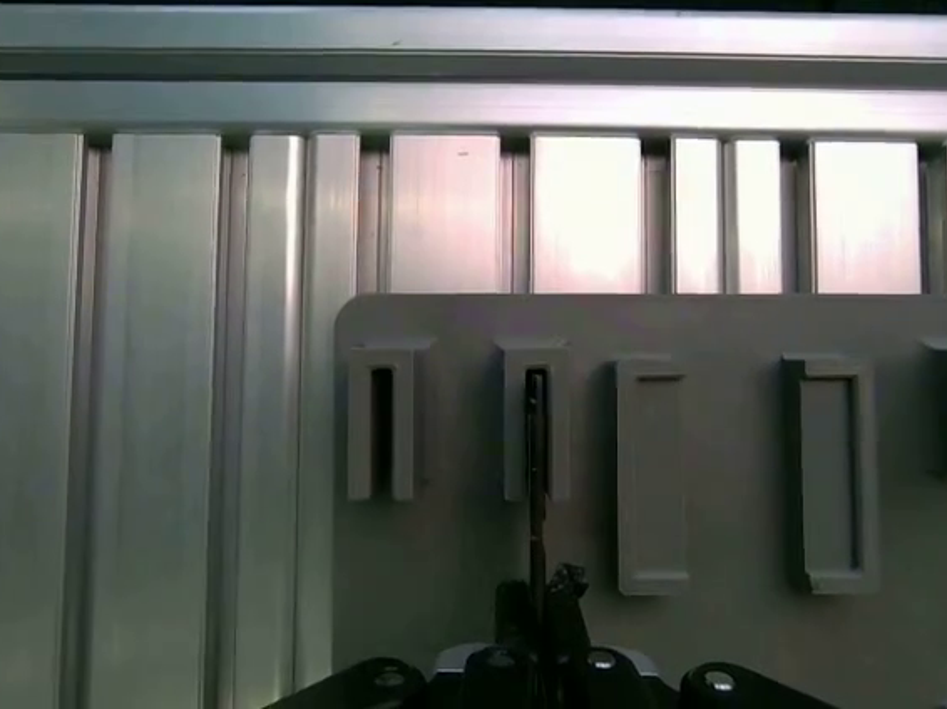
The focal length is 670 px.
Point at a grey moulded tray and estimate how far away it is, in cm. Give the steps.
Position in the image: (760, 509)
Edge pixels: (676, 674), (677, 296)
Size in pixels = √((677 − 676)² + (674 − 296)²) = 378 px
Actual size ≈ 10.0 cm
Depth = focal length × actual size / size in pixels = 670 × 10.0 / 378 = 17.7 cm
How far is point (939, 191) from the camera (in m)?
0.189
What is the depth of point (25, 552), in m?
0.179
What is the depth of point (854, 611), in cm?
17.5
